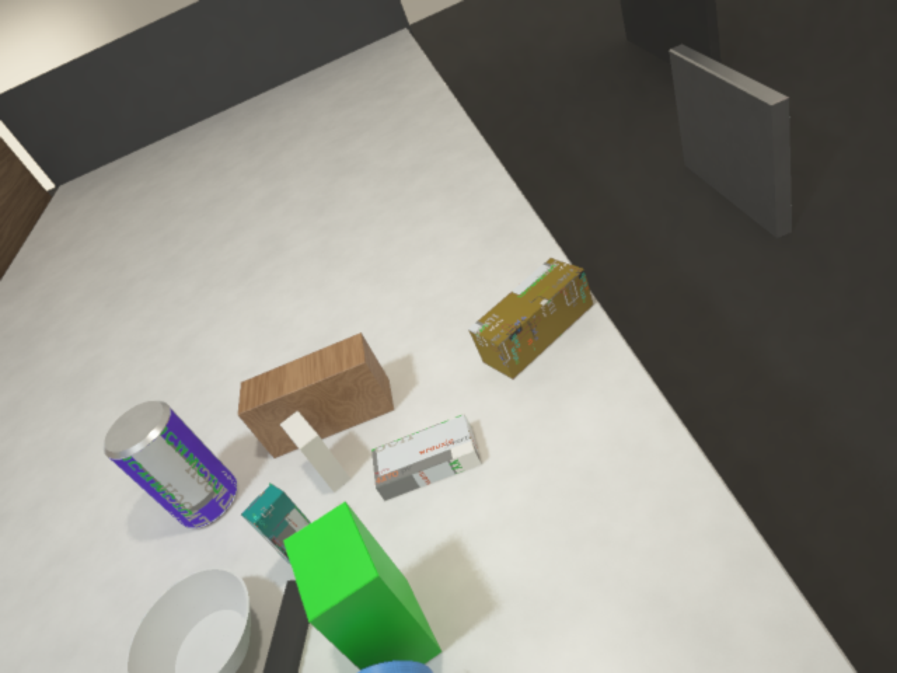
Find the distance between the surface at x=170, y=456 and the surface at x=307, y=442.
0.126 m
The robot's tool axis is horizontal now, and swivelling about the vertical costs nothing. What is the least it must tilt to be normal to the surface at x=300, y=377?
90 degrees
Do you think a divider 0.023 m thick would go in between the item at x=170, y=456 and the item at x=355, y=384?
yes
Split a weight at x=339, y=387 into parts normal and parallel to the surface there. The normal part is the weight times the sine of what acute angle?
0 degrees
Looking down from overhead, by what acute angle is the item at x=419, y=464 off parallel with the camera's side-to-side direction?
10 degrees
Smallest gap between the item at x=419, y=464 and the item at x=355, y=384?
0.059 m
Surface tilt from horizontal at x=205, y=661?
0 degrees
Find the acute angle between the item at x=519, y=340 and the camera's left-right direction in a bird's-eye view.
40 degrees
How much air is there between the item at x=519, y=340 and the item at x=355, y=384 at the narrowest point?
0.101 m
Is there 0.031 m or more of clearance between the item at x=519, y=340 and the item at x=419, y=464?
yes
